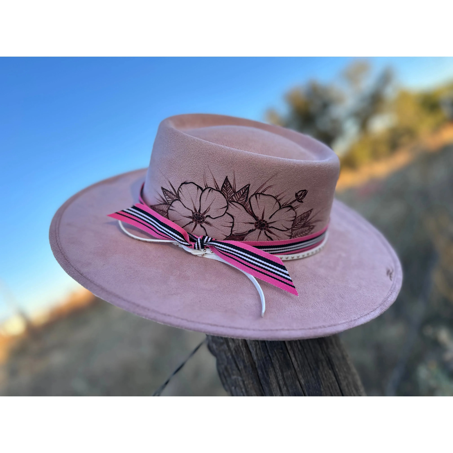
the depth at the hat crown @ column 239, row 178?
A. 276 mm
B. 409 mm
B
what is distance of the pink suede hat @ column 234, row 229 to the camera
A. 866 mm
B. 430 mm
B
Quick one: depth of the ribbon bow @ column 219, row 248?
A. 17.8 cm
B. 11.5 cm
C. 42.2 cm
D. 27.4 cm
C
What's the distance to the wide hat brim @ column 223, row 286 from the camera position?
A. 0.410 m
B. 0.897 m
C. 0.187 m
A
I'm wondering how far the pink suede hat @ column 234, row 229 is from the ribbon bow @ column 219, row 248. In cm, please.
2.6 cm
